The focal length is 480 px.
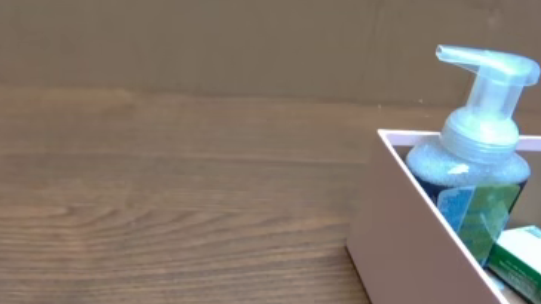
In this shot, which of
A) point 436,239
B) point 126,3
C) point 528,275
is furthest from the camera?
point 126,3

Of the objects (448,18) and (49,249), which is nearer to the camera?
(49,249)

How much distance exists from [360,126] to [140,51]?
0.280m

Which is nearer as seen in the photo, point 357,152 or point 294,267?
point 294,267

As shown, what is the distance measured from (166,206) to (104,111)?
19.6cm

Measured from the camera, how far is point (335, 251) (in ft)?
1.248

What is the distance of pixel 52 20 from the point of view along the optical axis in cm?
54.0

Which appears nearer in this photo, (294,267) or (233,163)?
(294,267)

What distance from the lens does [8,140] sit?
456 mm

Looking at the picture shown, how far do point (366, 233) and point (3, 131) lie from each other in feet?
1.215

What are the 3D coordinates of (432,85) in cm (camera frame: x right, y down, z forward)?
(20.8, -8.7, 65.3)

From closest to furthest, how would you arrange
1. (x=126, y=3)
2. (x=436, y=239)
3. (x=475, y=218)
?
1. (x=436, y=239)
2. (x=475, y=218)
3. (x=126, y=3)

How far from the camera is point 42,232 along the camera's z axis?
350 millimetres

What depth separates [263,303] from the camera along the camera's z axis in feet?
1.059

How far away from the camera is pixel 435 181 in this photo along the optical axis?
306 millimetres

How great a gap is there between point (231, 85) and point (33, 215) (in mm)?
315

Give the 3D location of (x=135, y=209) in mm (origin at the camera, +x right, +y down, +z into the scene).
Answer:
(-113, 48, 391)

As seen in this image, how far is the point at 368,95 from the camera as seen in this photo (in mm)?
647

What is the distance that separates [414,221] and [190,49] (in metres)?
0.384

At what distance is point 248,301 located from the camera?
32.2cm

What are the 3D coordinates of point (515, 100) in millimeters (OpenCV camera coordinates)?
(142, -30, 297)

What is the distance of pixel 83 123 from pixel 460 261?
1.330 ft

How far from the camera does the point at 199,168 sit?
0.460 meters
